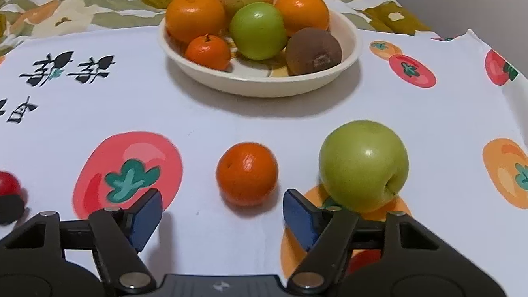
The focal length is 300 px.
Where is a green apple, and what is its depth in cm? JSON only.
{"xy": [364, 166], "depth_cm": 13.9}
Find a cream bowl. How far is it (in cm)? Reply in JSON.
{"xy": [255, 79], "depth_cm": 20.4}
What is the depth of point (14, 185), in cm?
16.5
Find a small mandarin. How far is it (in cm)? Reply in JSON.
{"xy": [246, 173], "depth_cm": 15.6}
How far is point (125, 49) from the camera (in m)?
0.314
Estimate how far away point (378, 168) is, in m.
0.137
